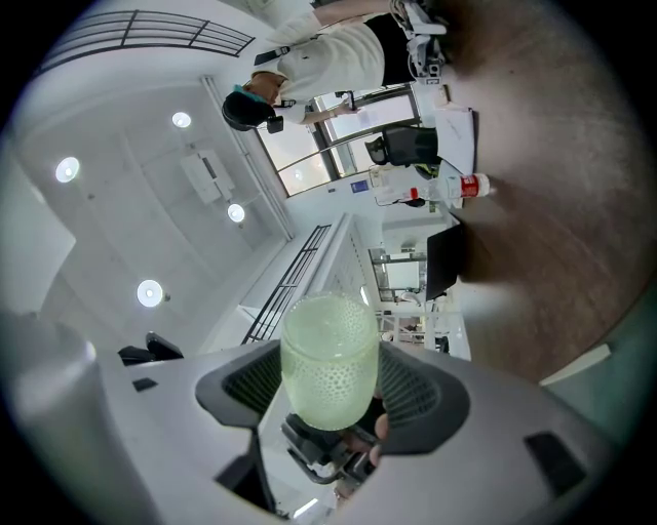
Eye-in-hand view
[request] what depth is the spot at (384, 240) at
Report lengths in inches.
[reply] 160.9
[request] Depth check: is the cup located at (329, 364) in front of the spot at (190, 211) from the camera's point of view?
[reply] yep
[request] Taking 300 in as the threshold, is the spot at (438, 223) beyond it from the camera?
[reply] nope
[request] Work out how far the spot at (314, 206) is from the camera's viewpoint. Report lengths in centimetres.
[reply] 442.6
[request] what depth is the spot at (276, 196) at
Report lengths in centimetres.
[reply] 445.3
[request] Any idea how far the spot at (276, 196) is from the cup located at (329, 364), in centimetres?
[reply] 519.2
